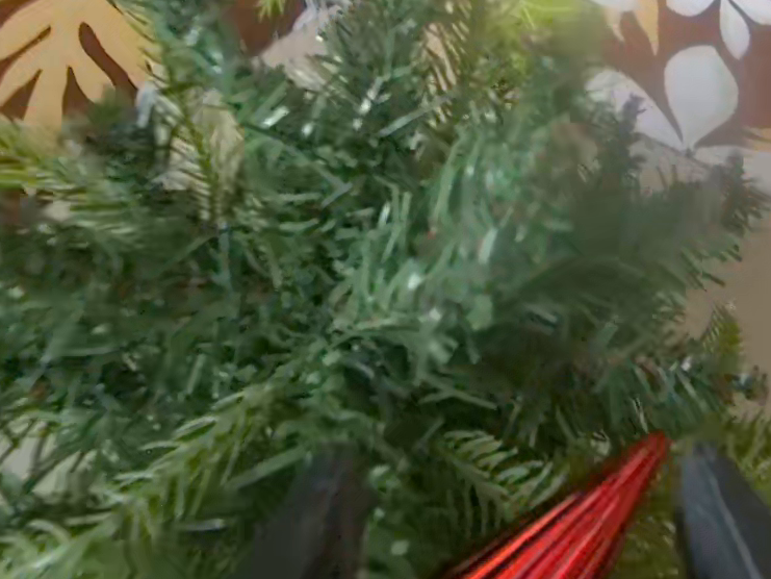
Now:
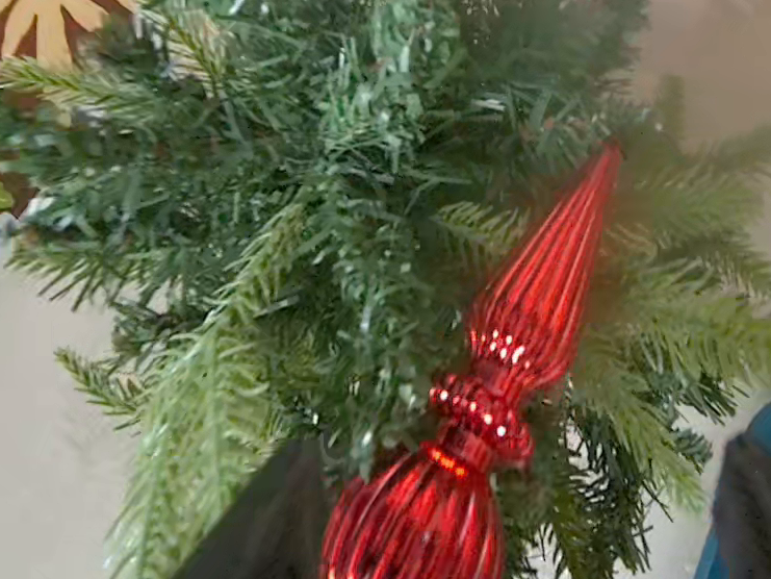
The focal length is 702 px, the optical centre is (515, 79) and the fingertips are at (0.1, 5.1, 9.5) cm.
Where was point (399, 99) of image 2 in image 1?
[462, 297]
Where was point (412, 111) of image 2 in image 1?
[476, 319]
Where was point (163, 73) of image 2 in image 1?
[157, 178]
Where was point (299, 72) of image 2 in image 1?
[326, 219]
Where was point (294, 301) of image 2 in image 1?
[225, 523]
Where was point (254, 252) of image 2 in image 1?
[188, 437]
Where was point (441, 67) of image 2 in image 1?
[529, 266]
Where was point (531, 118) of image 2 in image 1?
[589, 343]
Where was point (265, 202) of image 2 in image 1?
[232, 376]
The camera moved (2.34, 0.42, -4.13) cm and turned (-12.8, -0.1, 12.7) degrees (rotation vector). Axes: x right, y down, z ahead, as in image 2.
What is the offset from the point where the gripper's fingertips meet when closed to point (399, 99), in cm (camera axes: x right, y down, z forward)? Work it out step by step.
Same point in image 1: (462, 297)
Lens distortion: small
With the camera's turn undone = (462, 297) rotated by (12.8, 0.1, -12.7) degrees = (496, 141)
Parallax in x = 496 − 399 = 97 px
Pixels from centre = 496 − 515 = -19 px
Depth = (focal length × move right − pixels from centre × move ahead) / parallax = (702 × 2.34 − (-19) × (-4.13)) / 97 = (1642.68 − 78.47) / 97 = 1564.21 / 97 = 16.1 cm
Right of the camera = (x − centre x) × depth / focal length = (399 − 515) × 16.1 / 702 = -2.7 cm
Down from the camera = (y − centre y) × depth / focal length = (99 − 79) × 16.1 / 702 = 0.5 cm
From the fingertips = (right, down, depth) − fingertips = (-2.7, 0.5, 16.1) − (0.1, 5.1, 9.5) = (-2.8, -4.6, 6.6) cm
Between the fingers? no
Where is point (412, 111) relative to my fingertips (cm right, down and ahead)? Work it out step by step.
Same point in image 1: (476, 319)
Lens distortion: small
With the camera's turn undone = (476, 319) rotated by (12.8, 0.1, -12.7) degrees = (513, 157)
Parallax in x = 513 − 412 = 101 px
Pixels from centre = 513 − 515 = -2 px
Depth = (focal length × move right − pixels from centre × move ahead) / parallax = (702 × 2.34 − (-2) × (-4.13)) / 101 = (1642.68 − 8.26) / 101 = 1634.42 / 101 = 16.2 cm
Right of the camera = (x − centre x) × depth / focal length = (412 − 515) × 16.2 / 702 = -2.4 cm
Down from the camera = (y − centre y) × depth / focal length = (111 − 79) × 16.2 / 702 = 0.7 cm
From the fingertips = (right, down, depth) − fingertips = (-2.4, 0.7, 16.2) − (0.1, 5.1, 9.5) = (-2.5, -4.4, 6.7) cm
Between the fingers? no
